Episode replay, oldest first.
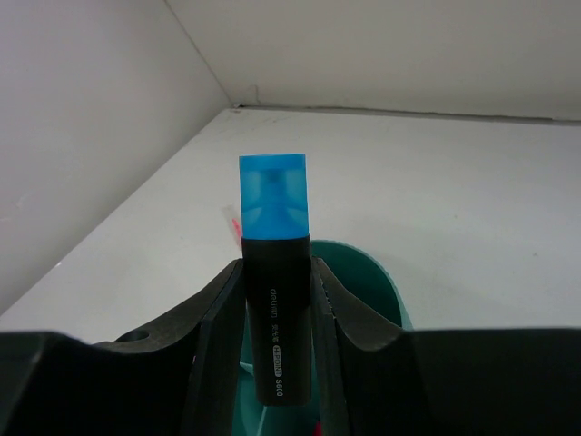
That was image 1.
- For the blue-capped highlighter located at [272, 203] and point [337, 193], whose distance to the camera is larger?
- Point [337, 193].
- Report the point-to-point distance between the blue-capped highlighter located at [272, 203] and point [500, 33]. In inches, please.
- 14.3 in.
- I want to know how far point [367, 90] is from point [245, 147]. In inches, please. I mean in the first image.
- 8.8 in.
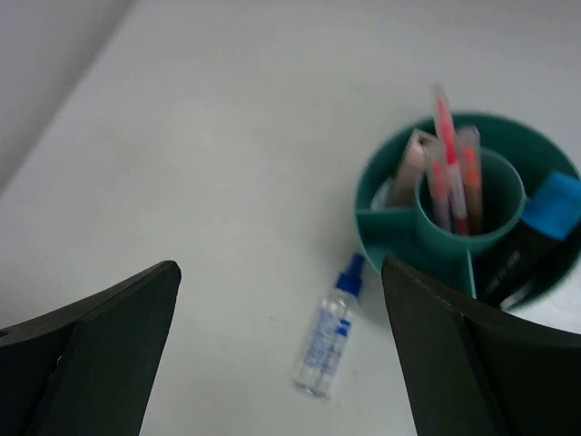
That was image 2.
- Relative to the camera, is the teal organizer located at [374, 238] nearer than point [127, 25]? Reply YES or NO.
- YES.
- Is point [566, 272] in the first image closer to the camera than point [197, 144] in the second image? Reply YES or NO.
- YES.
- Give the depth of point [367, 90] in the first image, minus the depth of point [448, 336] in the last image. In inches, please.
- 17.8 in.
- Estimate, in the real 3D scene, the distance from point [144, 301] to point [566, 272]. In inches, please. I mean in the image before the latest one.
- 17.4 in.
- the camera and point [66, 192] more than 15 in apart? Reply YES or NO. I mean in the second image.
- YES.
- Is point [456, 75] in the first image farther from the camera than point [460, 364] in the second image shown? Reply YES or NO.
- YES.
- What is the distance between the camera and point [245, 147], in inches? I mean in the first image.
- 24.6 in.
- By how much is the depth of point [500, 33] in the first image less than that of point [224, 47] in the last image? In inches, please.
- 4.8 in.
